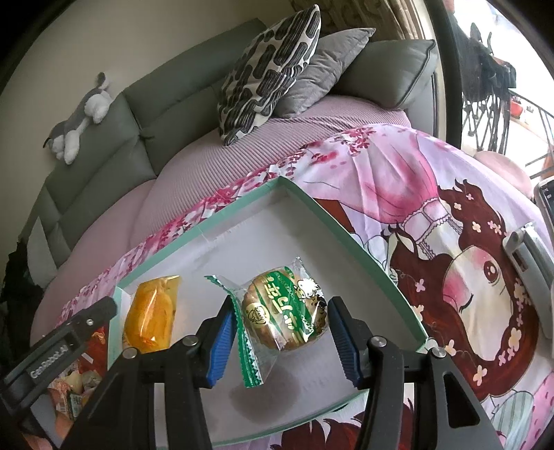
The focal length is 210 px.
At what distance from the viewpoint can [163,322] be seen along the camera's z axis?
0.583 feet

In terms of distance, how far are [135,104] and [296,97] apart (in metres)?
0.856

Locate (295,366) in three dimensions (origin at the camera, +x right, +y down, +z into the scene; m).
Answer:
(0.010, 0.089, 0.137)

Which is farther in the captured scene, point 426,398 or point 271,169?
point 271,169

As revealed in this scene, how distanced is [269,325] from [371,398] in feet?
0.210

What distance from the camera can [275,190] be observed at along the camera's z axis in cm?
25.6

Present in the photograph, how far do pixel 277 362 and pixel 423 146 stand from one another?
0.329 metres

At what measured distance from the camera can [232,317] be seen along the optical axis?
0.102m

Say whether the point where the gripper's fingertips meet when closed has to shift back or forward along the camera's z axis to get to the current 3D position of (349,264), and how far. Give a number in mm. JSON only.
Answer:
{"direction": "forward", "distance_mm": 40}

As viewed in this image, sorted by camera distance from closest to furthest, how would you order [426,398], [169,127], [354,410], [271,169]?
1. [426,398]
2. [354,410]
3. [271,169]
4. [169,127]

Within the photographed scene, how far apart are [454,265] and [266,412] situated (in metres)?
0.184

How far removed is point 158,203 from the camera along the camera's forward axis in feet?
1.469

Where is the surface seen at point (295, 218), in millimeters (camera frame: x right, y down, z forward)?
(16, -28, 231)

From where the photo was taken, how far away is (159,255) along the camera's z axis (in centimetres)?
25.0

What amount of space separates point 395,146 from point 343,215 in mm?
159

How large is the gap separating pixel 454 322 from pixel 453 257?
0.182 ft

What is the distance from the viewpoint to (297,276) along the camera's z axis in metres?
0.124

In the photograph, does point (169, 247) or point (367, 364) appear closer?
point (367, 364)

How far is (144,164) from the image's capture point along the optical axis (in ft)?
2.558

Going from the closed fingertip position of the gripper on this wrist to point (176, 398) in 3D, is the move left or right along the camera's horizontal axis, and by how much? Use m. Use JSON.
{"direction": "left", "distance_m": 0.032}

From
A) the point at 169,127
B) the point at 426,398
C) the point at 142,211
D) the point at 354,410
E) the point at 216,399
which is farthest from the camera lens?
the point at 169,127

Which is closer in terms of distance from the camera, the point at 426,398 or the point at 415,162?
the point at 426,398

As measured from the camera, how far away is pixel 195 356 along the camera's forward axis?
6.9 centimetres

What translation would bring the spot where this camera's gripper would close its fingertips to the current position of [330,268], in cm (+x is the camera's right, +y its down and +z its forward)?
(4.1, -1.6, 4.8)

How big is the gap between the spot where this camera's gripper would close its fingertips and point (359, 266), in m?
0.070

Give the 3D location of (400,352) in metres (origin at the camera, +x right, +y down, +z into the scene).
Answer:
(0.045, 0.041, 0.064)

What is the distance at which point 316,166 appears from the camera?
290 millimetres
